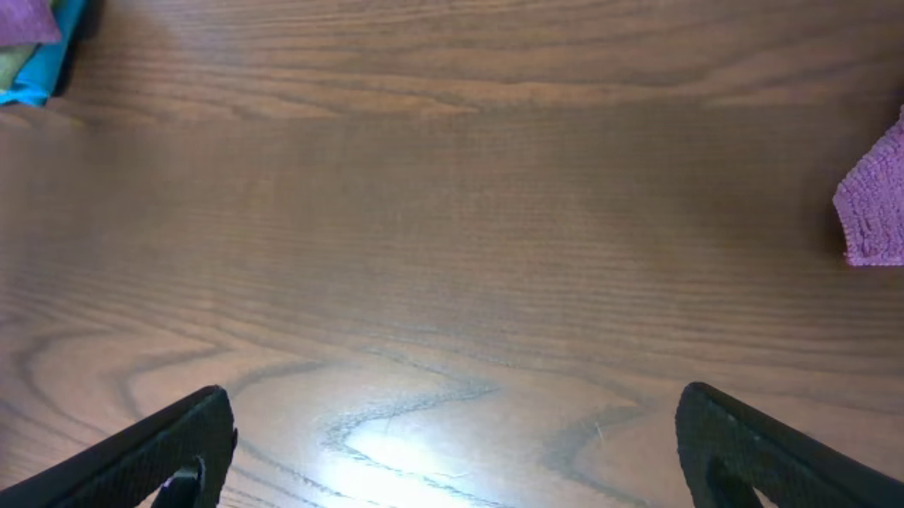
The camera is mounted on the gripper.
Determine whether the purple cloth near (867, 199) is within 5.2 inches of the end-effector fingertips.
no
